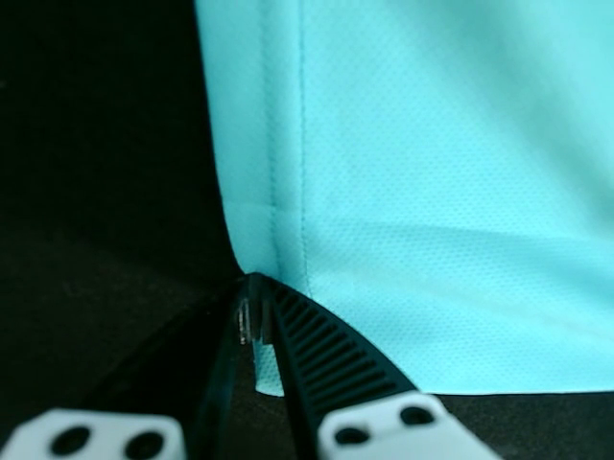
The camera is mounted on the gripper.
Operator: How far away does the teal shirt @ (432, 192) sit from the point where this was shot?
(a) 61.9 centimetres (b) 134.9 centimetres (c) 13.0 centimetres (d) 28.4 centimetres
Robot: c
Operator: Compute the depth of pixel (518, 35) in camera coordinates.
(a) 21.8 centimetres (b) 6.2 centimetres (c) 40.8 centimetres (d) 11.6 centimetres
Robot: d
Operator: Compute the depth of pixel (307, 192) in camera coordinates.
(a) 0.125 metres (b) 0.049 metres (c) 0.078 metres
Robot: a
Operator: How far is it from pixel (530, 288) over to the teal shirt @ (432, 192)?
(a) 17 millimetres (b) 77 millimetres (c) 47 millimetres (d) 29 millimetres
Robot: c
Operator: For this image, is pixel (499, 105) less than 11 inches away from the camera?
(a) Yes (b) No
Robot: a
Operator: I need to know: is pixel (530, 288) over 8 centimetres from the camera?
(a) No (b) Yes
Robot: b
